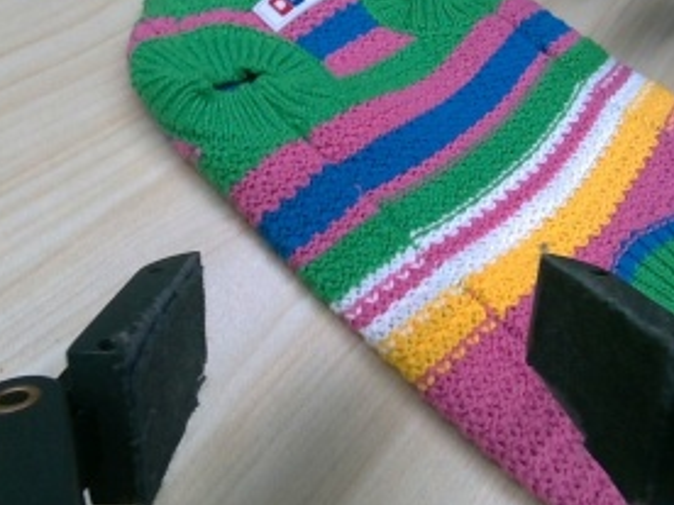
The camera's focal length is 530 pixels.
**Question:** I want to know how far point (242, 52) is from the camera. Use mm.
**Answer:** It's 187 millimetres away.

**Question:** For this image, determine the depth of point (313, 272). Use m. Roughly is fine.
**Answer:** The depth is 0.15 metres.

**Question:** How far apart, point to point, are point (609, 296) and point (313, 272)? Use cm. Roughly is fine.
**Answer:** About 8 centimetres.

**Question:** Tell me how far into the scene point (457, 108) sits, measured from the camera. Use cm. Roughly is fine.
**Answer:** Maybe 19 centimetres.

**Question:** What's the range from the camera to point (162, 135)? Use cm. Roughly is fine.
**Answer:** Close to 17 centimetres.

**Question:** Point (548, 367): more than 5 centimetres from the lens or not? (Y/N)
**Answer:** Y

